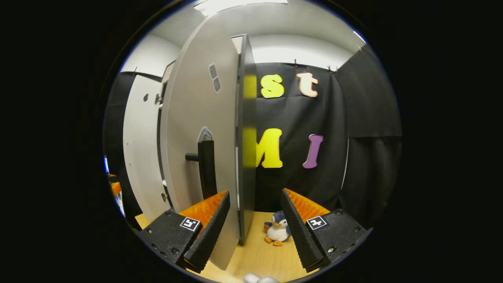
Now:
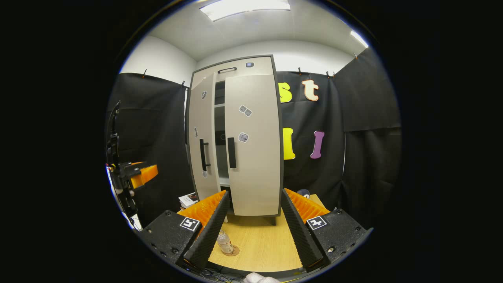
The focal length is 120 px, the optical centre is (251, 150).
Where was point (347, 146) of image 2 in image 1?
[351, 155]
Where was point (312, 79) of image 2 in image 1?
[310, 72]
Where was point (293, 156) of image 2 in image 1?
[279, 164]
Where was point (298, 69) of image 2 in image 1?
[294, 60]
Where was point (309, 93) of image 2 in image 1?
[305, 87]
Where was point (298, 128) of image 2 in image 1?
[289, 129]
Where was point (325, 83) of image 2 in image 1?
[326, 78]
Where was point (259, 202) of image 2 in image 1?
hidden
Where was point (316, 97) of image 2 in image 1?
[315, 93]
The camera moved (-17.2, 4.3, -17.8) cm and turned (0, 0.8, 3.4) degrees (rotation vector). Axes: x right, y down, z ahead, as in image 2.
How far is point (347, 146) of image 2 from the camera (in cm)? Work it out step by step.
Same point in image 1: (351, 155)
Lens distortion: too large to triangulate
Depth by eye ~ 84.4 cm
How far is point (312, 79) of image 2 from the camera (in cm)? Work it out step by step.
Same point in image 1: (310, 72)
Lens distortion: too large to triangulate
Depth by eye ~ 84.9 cm
